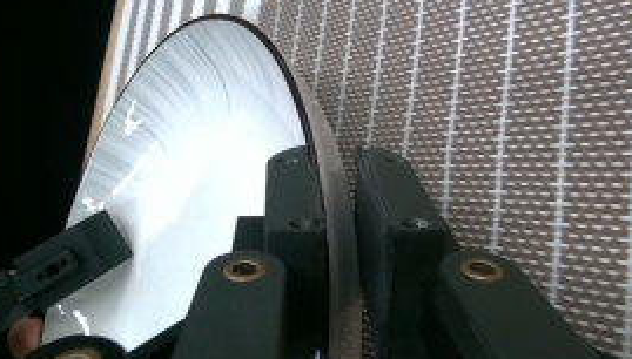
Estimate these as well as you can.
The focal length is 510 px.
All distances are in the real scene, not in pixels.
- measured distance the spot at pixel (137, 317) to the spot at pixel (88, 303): 2.5 cm.
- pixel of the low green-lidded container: Low green-lidded container not found.
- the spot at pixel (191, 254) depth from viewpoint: 19.1 cm.
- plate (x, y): (196, 148)
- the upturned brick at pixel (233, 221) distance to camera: Upturned brick not found.
